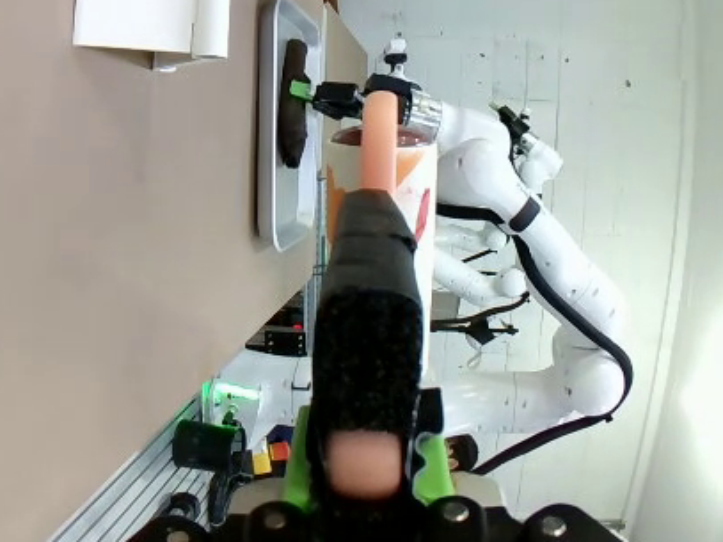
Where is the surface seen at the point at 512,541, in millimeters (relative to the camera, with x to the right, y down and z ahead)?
(25, 44, 97)

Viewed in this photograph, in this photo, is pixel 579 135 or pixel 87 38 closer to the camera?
pixel 87 38

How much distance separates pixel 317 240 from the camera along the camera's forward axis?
1267 mm

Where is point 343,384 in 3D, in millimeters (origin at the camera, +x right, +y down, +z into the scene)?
(-3, 18, 100)

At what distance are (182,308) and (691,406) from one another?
3.513m

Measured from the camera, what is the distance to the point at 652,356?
393.7cm

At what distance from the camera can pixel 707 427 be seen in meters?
3.088

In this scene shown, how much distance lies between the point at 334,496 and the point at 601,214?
4.074 m

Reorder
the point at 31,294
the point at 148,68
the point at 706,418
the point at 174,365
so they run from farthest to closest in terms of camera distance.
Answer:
1. the point at 706,418
2. the point at 174,365
3. the point at 148,68
4. the point at 31,294

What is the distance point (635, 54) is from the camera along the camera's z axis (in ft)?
11.926

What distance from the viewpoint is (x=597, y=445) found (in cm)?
412.4

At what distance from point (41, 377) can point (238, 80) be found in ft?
1.519

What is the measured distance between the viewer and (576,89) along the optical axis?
375.1 centimetres

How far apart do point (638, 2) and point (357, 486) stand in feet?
13.890

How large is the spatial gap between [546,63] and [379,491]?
13.261 feet

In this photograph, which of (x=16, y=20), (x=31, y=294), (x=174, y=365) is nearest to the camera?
(x=16, y=20)

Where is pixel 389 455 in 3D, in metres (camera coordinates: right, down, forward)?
(0.005, 0.030, 0.103)

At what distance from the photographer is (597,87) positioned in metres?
3.723

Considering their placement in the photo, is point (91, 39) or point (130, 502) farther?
point (130, 502)

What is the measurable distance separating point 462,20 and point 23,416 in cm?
388.6

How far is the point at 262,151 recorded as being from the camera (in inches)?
32.56

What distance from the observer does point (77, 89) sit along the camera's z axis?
0.395 meters

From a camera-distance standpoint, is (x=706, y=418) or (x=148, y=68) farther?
(x=706, y=418)
